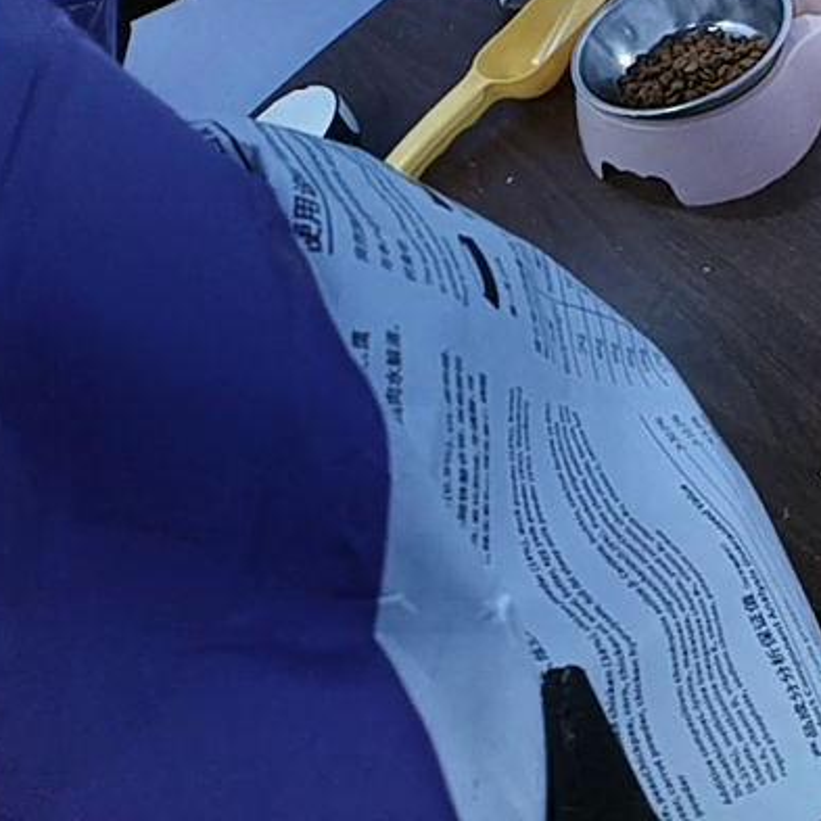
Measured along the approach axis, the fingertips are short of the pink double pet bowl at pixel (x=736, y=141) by 31.2 centimeters.
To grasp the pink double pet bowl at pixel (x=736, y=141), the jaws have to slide right.
